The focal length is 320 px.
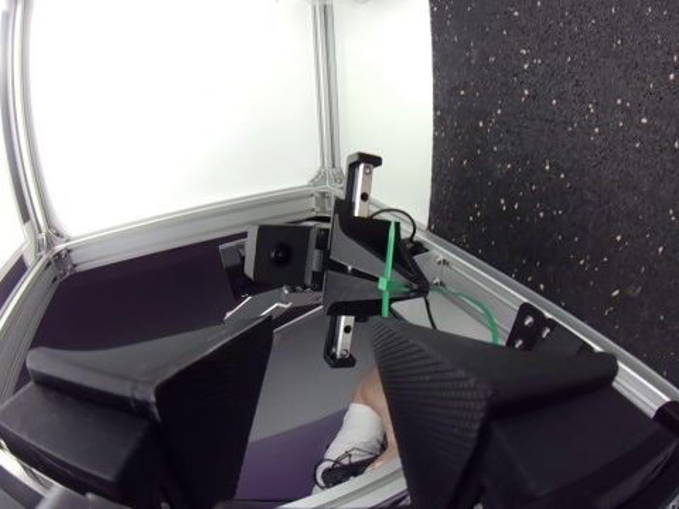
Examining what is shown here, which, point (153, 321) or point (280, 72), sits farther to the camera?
point (153, 321)

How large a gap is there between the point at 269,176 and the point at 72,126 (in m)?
0.52

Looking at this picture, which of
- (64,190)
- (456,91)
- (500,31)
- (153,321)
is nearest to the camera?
(500,31)

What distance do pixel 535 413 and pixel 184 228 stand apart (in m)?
0.75

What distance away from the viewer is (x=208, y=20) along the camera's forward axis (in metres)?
0.54

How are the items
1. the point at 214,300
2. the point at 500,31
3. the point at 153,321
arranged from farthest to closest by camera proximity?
the point at 214,300, the point at 153,321, the point at 500,31

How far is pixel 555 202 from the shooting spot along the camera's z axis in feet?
1.00

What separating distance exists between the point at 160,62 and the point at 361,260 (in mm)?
681

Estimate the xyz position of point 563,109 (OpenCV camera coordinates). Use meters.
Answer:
(0.243, -0.151, 0.257)

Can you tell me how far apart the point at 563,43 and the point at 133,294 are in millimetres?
2512

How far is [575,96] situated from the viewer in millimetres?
239

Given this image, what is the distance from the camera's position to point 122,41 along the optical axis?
0.47 metres

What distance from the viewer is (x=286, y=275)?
0.24 m

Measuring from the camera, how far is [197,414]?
0.06m

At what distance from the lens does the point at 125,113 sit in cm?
54.8

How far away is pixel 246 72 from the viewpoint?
635 mm

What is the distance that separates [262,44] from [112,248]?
59.4 cm

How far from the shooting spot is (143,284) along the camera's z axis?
81.91 inches

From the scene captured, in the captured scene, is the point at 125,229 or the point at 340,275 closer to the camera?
the point at 340,275

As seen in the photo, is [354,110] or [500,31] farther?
[354,110]

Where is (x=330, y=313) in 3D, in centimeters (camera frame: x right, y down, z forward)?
(-0.6, 4.0, 21.7)

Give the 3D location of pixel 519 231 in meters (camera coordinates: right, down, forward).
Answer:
(0.231, -0.027, 0.365)

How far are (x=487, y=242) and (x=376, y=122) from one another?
0.34 meters
